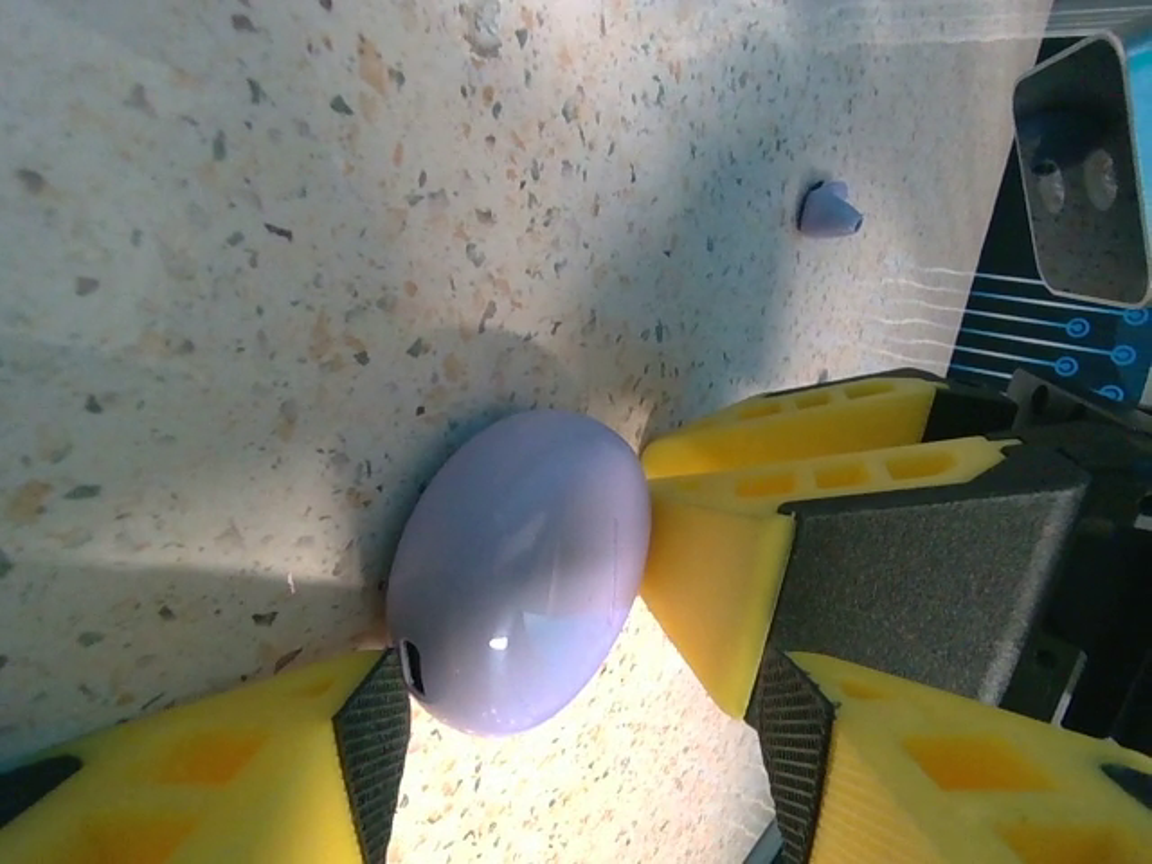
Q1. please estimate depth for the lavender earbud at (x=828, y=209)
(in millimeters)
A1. The lavender earbud at (x=828, y=209) is at a depth of 196 millimeters.

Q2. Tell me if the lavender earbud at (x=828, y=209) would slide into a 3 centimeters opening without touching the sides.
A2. Yes

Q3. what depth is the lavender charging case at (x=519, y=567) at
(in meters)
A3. Measured from the camera, the lavender charging case at (x=519, y=567) is 0.089 meters away.

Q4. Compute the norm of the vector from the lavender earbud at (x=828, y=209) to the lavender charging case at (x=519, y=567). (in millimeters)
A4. The direct distance between the lavender earbud at (x=828, y=209) and the lavender charging case at (x=519, y=567) works out to 155 millimeters.

